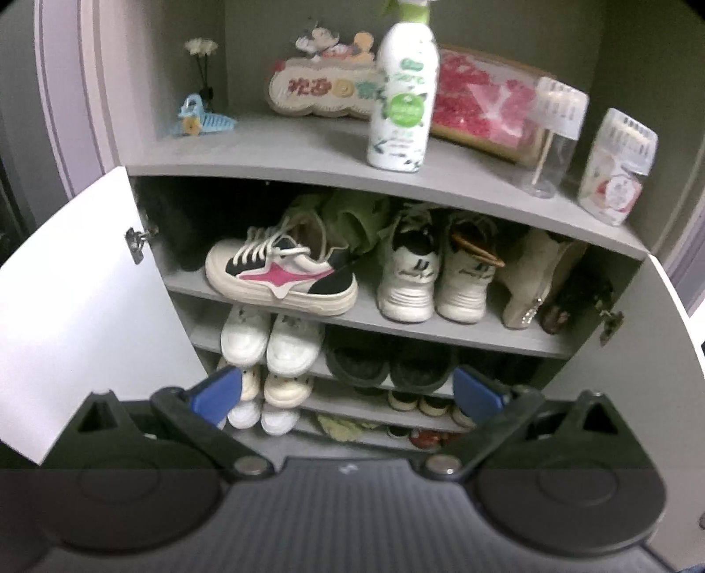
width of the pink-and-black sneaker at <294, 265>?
That'd be about 5.3 inches.

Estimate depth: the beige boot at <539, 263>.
16.1 inches or so.

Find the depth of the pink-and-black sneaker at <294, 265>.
Approximately 17.1 inches.

